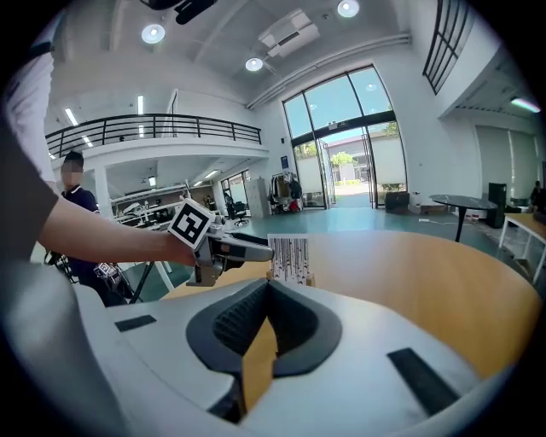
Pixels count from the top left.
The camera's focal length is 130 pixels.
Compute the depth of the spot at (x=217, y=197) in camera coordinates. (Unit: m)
about 6.612 m
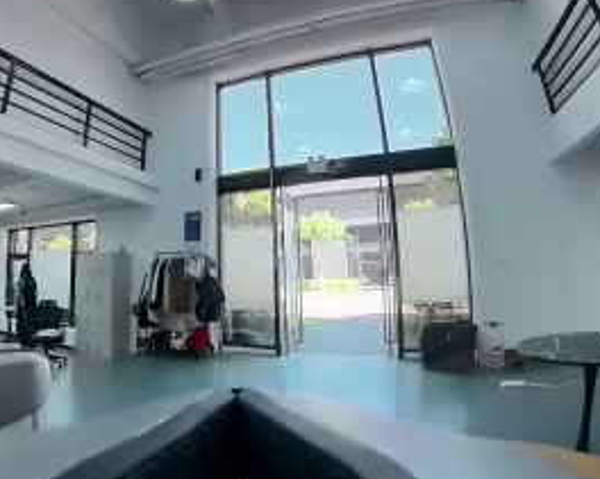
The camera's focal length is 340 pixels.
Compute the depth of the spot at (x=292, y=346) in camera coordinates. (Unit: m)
about 4.577 m
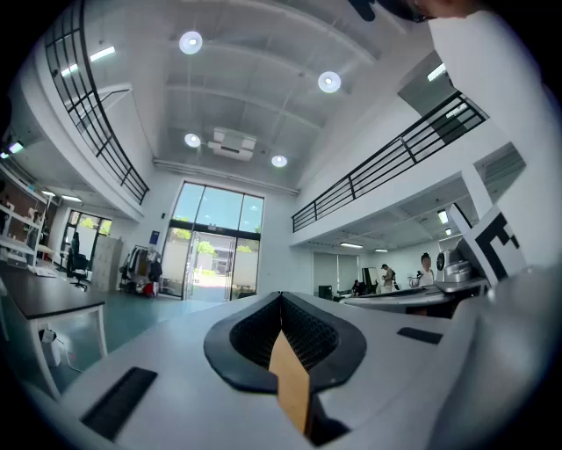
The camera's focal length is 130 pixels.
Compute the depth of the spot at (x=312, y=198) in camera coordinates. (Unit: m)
about 4.306 m
